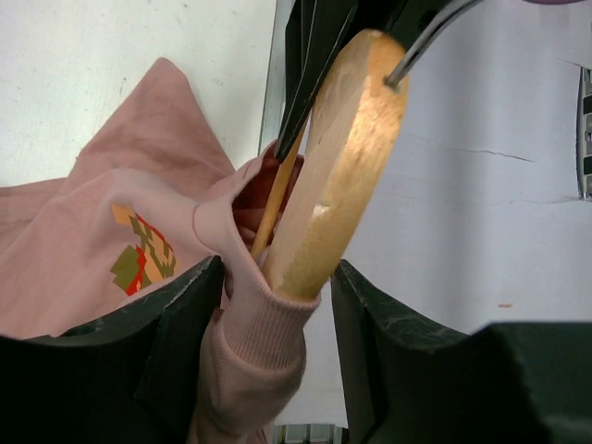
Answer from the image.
**Question:** Estimate the camera's range to point x=509, y=259. I need it in centimetres. No need to be exact.
**Answer:** 53 centimetres

**Question:** What's the 3D distance point x=472, y=254 to point x=284, y=98 in centimetres? No need to be exact.
**Answer:** 34 centimetres

**Question:** Estimate the camera's range to point x=184, y=172. I need it in centimetres. No need to be exact.
**Answer:** 39 centimetres

